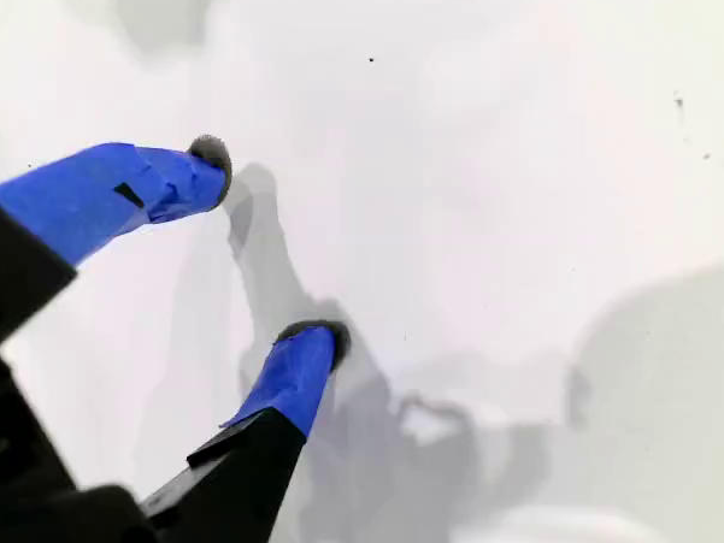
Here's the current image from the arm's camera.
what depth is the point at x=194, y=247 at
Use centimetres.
17.5

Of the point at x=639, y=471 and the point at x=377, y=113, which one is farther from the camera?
point at x=377, y=113

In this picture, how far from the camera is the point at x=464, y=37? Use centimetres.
12.1

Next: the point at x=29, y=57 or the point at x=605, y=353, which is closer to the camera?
point at x=605, y=353

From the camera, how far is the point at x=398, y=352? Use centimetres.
14.0

